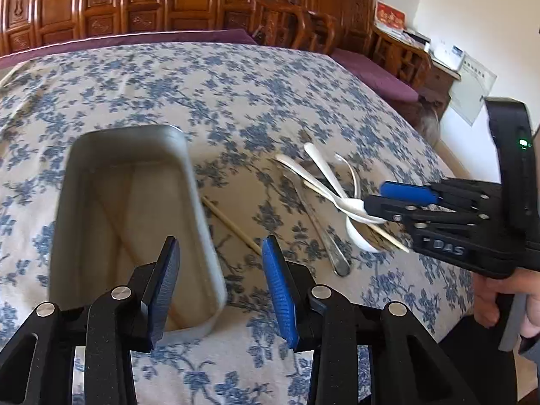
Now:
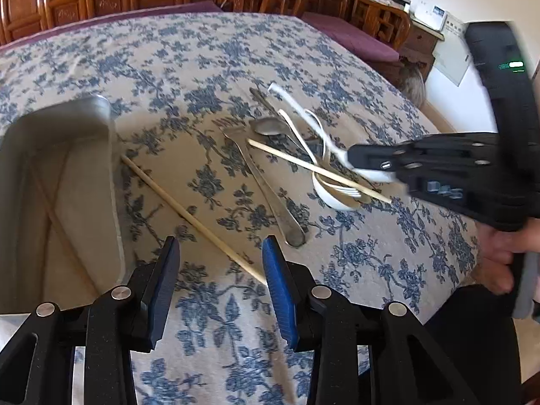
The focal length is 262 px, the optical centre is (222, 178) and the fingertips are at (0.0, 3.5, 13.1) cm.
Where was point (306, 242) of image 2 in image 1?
[350, 273]
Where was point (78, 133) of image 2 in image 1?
[141, 157]
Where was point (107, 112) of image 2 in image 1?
[180, 143]
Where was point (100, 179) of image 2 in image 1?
[168, 205]
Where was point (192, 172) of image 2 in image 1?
[255, 207]
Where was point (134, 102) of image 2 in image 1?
[192, 132]
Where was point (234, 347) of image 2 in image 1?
[295, 359]
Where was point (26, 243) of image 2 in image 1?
[92, 263]
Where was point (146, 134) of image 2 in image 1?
[208, 166]
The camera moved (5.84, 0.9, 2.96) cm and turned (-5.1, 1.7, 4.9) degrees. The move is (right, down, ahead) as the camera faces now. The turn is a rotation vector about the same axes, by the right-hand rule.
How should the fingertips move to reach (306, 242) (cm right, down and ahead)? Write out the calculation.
In image 1: (350, 273)
Lens distortion: too large to triangulate
Estimated depth ≈ 21.3 cm
Right of the camera ≈ 7.3 cm
Down from the camera ≈ 5.6 cm
Offset = (right, down, depth) − fingertips = (7.3, 5.6, 21.3) − (0.0, 3.5, 13.1) = (7.3, 2.1, 8.2) cm
Would closing now pinch that exact spot? no
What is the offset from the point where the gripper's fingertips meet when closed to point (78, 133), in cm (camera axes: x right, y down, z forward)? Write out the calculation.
In image 1: (141, 157)
Lens distortion: too large to triangulate
Estimated depth ≈ 26.1 cm
Right of the camera ≈ -16.2 cm
Down from the camera ≈ -5.0 cm
Offset = (right, down, depth) − fingertips = (-16.2, -5.0, 26.1) − (0.0, 3.5, 13.1) = (-16.2, -8.5, 13.0) cm
Would closing now pinch that exact spot? no
